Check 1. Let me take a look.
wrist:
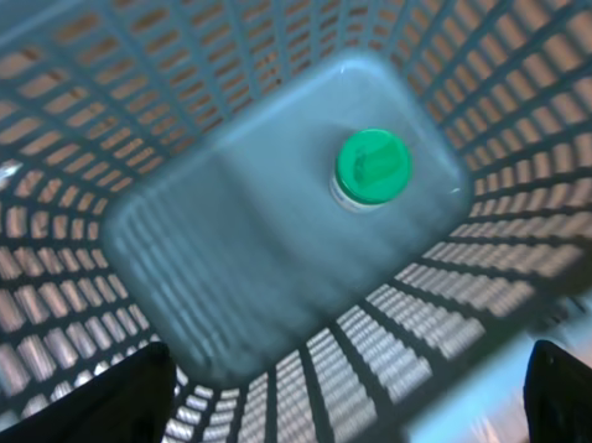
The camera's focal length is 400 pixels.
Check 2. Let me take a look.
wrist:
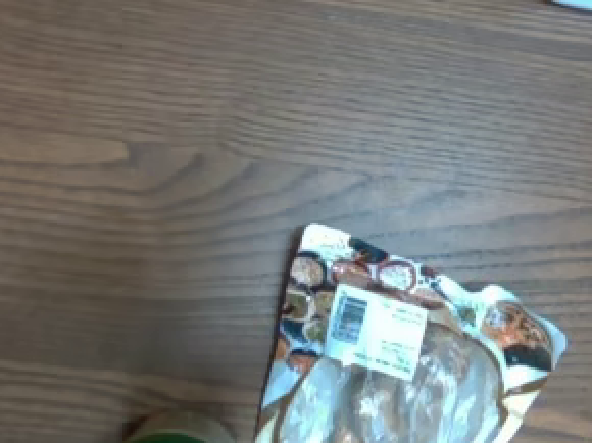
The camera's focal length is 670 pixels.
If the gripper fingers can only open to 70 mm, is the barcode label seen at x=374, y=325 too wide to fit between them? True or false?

false

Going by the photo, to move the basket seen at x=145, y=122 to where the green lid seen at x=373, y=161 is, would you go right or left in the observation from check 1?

right

